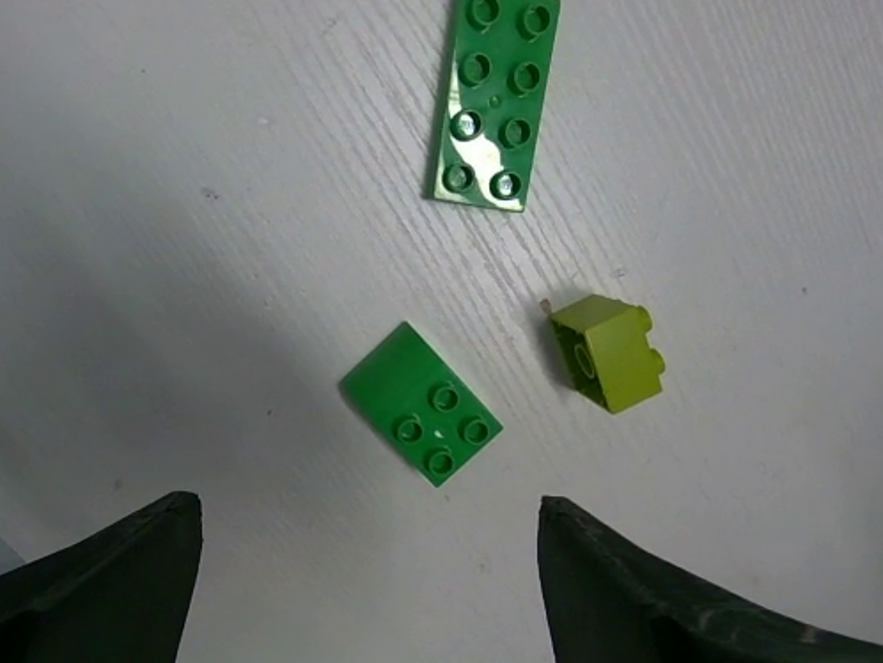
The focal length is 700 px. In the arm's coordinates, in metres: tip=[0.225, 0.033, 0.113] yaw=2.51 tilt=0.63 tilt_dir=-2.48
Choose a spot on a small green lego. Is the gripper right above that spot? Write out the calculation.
Small green lego: pixel (401, 389)
Where the gripper would land: (321, 400)
Gap right in the picture ≈ 0.025 m
Gap up in the picture ≈ 0.007 m
Picture right, in the arm's axes = (cos(yaw), sin(yaw)) = (cos(2.51), sin(2.51)) = (-0.807, 0.590)
Picture up, in the arm's axes = (-sin(yaw), cos(yaw)) = (-0.590, -0.807)
Move = gap right * picture right + gap up * picture up = 0.025 * (-0.807, 0.590) + 0.007 * (-0.590, -0.807) = (-0.024, 0.009) m
Target = tip + move = (0.225, 0.033) + (-0.024, 0.009) = (0.201, 0.042) m
Length of the move = sqrt((-0.024)^2 + 0.009^2) = 0.026 m
Lined up (within 0.02 m)? 0.026 >= 0.02, so no
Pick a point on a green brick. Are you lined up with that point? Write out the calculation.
Green brick: pixel (504, 36)
Where the gripper would land: (321, 400)
Gap right in the picture ≈ 0.057 m
Gap up in the picture ≈ 0.115 m
Picture right, in the arm's axes = (cos(yaw), sin(yaw)) = (cos(2.51), sin(2.51)) = (-0.807, 0.590)
Picture up, in the arm's axes = (-sin(yaw), cos(yaw)) = (-0.590, -0.807)
Move = gap right * picture right + gap up * picture up = 0.057 * (-0.807, 0.590) + 0.115 * (-0.590, -0.807) = (-0.114, -0.059) m
Target = tip + move = (0.225, 0.033) + (-0.114, -0.059) = (0.111, -0.026) m
Length of the move = sqrt((-0.114)^2 + (-0.059)^2) = 0.128 m
Lined up (within 0.02 m)? 0.128 >= 0.02, so no
